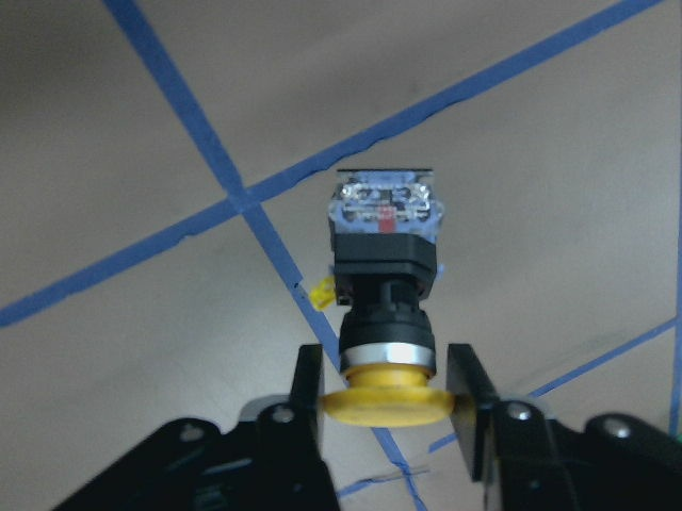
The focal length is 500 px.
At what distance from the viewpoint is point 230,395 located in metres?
0.281

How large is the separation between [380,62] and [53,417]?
23.8cm

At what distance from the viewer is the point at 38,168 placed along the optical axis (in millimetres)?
195

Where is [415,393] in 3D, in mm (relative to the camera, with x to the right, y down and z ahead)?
(18, 38, 134)

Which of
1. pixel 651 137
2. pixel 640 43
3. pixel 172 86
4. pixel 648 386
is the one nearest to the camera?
pixel 172 86

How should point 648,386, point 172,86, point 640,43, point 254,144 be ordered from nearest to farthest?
point 172,86 < point 254,144 < point 640,43 < point 648,386

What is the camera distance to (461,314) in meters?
0.301

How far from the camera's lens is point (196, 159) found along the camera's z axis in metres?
0.210

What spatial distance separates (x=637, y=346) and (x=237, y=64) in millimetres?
344

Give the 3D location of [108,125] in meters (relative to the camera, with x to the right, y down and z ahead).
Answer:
(-0.094, -0.050, 0.194)

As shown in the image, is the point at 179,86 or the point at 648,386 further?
the point at 648,386

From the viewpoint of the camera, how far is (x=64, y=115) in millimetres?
188

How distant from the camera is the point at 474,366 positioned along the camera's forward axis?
0.453 ft

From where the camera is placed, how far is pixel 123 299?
0.232m

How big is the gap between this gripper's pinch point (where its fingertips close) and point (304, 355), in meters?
0.029

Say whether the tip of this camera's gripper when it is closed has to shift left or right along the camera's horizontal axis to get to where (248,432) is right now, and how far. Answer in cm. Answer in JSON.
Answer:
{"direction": "left", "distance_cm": 3.3}

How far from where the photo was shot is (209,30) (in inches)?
7.42

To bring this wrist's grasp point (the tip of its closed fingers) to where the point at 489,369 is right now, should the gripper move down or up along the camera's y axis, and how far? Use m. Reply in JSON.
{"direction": "down", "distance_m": 0.040}

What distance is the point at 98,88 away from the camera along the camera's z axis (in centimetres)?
18.7

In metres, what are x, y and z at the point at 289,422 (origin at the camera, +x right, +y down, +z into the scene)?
(-0.013, 0.037, 0.110)

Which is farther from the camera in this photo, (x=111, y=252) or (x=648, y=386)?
(x=648, y=386)

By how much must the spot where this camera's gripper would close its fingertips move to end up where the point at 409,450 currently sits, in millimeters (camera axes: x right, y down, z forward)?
(31, 102, 195)

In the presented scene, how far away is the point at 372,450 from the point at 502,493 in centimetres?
28.1

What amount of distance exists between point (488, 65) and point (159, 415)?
24.7 centimetres

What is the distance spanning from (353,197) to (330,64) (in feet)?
0.258

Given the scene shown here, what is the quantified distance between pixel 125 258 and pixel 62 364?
0.067 metres

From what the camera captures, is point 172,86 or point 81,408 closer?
point 172,86
